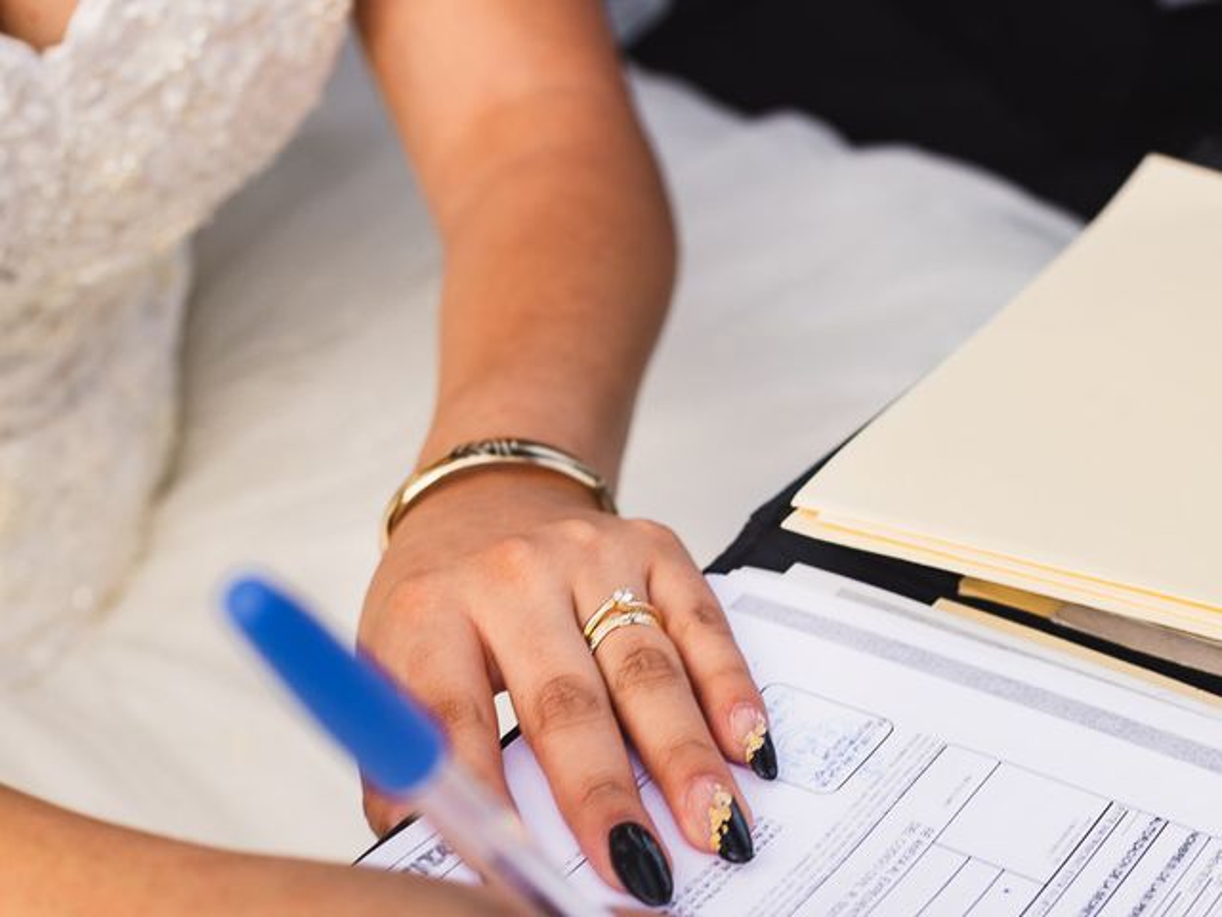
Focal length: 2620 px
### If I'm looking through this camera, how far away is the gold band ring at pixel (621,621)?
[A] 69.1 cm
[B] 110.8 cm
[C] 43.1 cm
A

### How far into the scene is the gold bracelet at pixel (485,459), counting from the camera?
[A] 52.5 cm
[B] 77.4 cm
B

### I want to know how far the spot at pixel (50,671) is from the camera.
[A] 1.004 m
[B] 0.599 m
A

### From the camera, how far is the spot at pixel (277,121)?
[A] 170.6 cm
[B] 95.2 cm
B

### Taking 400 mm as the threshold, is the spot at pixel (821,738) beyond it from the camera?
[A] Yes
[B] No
A

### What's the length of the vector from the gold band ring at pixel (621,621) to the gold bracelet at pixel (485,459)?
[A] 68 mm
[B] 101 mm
B

